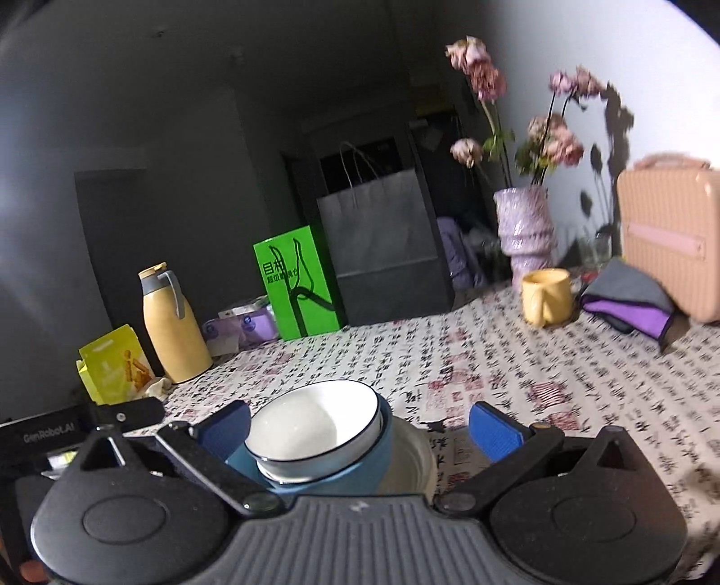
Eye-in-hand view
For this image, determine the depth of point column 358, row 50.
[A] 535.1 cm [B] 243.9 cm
B

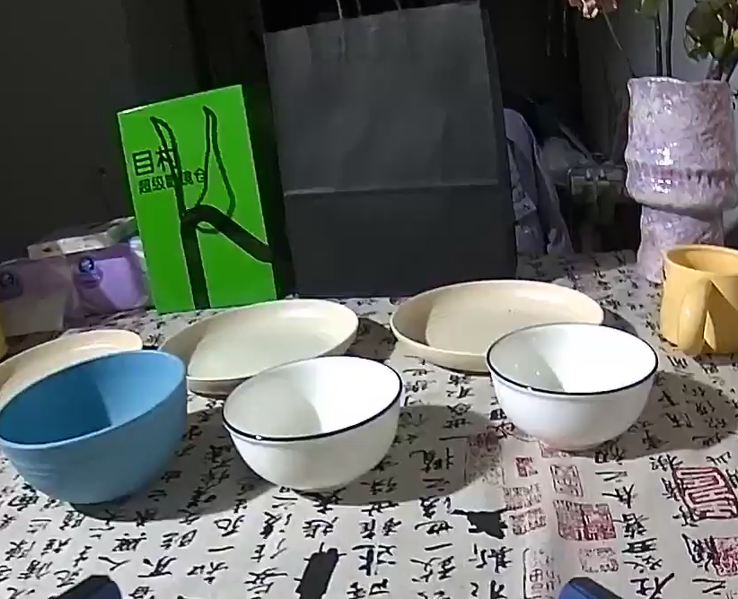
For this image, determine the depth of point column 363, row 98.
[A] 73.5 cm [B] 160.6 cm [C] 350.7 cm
A

